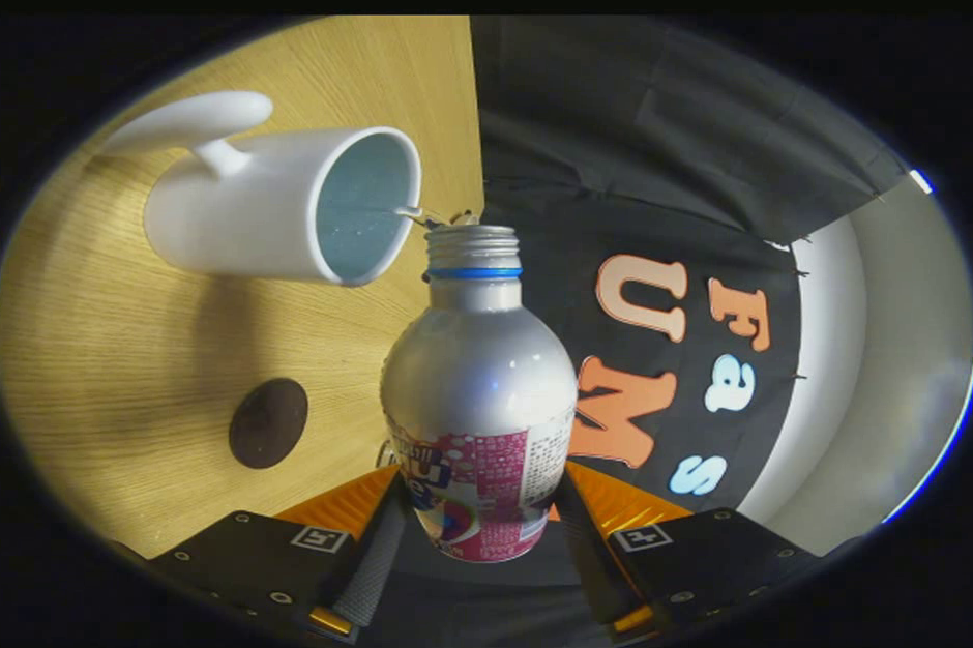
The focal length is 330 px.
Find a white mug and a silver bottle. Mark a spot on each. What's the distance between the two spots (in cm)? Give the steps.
White mug: pixel (267, 208), depth ~ 6.8 cm
Silver bottle: pixel (477, 374), depth ~ 8.8 cm
Gap across the image ~ 7.4 cm
Depth gap = 8.8 - 6.8 = 2.0 cm
Total distance = sqrt(gap across the image**2 + depth gap**2) = sqrt(7.4**2 + 2.0**2) = 7.7 cm
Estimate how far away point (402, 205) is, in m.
0.122
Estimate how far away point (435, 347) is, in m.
0.093
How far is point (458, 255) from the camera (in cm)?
9.2
